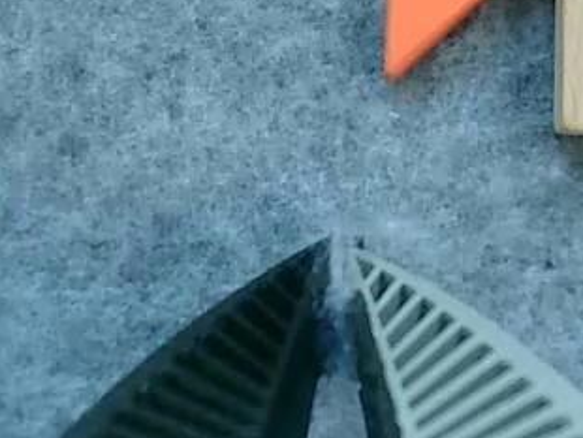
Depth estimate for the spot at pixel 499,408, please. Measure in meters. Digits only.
0.087

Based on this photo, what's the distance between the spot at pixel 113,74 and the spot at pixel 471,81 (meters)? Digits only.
0.056

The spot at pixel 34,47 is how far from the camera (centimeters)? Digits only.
13.9

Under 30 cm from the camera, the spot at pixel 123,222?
yes

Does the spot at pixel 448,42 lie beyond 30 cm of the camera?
no

